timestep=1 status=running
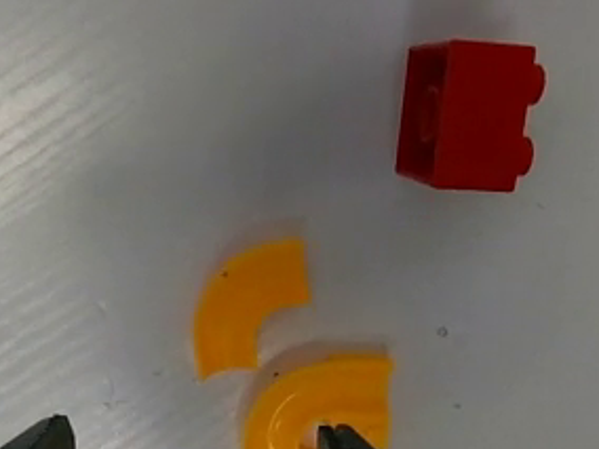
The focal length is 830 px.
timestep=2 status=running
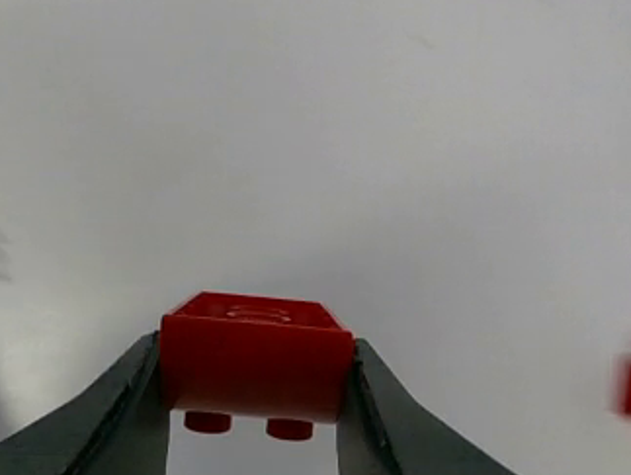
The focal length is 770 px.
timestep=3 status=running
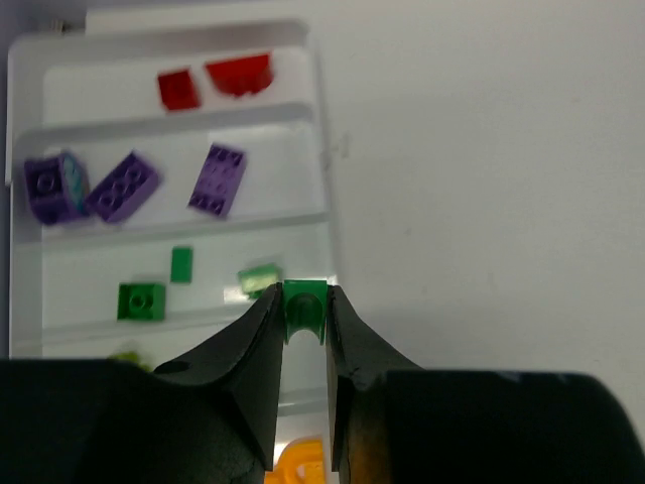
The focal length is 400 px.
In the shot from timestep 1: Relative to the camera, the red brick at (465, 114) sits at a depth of 18.6 cm.
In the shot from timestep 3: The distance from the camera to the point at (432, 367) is 34.9 cm.
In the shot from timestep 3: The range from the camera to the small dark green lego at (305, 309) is 13.5 cm.
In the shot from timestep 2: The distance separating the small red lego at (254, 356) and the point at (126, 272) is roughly 23.3 cm.
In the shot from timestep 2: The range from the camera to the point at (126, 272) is 35.3 cm.
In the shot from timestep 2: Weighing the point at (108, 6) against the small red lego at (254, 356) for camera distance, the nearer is the small red lego at (254, 356).
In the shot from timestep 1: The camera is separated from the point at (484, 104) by 18.7 cm.
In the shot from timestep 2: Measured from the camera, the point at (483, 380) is 38.9 cm away.
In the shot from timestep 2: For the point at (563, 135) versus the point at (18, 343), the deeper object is the point at (563, 135).
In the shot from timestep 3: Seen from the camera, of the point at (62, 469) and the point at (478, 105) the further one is the point at (478, 105).
